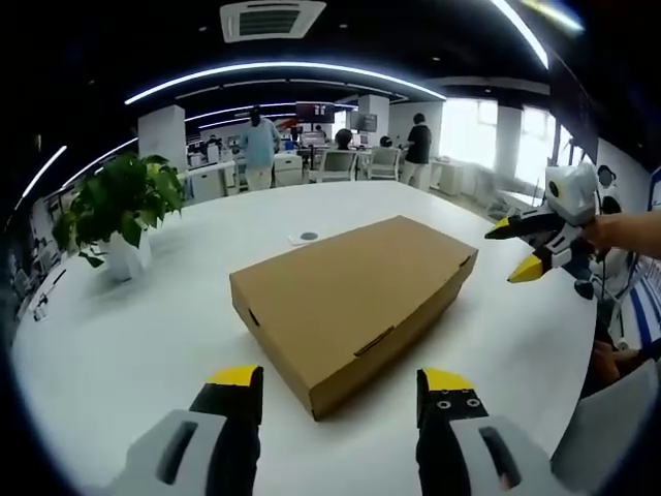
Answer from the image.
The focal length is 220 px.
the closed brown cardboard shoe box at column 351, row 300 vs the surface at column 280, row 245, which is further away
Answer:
That would be the surface at column 280, row 245.
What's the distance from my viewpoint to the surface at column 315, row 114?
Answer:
2.53 m or so.
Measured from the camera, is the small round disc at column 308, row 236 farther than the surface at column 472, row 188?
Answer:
no
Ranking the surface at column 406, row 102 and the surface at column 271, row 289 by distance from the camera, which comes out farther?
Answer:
Looks like the surface at column 406, row 102.
